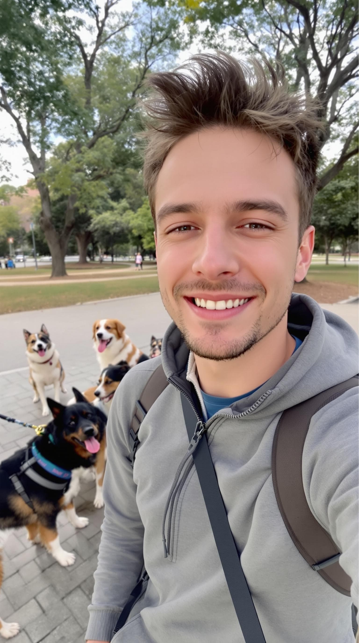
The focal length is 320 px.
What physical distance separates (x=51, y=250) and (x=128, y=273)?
8.34 meters

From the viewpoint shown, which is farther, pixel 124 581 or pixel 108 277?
pixel 108 277

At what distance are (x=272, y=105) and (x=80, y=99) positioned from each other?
14.8 metres

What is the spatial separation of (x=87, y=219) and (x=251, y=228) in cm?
3869

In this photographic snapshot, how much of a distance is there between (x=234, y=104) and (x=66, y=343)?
7819mm

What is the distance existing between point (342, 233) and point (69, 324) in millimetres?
29299

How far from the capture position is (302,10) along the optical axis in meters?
8.51

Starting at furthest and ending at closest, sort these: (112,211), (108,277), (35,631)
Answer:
(112,211), (108,277), (35,631)

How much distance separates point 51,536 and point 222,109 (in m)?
2.99

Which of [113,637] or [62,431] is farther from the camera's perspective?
[62,431]

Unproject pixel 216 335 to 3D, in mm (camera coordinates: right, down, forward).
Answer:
(122, 45, 1056)

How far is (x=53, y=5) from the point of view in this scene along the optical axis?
7219 millimetres

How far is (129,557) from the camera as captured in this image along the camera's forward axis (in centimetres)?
143

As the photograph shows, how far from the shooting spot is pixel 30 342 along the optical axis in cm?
486

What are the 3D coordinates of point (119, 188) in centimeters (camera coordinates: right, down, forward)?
(-486, -1079, 2598)

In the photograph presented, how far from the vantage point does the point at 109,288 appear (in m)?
17.2

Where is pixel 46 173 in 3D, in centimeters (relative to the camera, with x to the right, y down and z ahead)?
(-642, -715, 1549)

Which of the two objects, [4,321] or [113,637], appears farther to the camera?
[4,321]

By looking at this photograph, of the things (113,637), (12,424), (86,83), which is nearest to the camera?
(113,637)

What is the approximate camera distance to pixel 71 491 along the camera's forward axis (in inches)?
104

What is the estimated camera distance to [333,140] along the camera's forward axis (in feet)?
46.3

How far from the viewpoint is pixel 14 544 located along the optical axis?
268 cm

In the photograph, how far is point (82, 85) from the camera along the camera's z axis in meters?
15.0
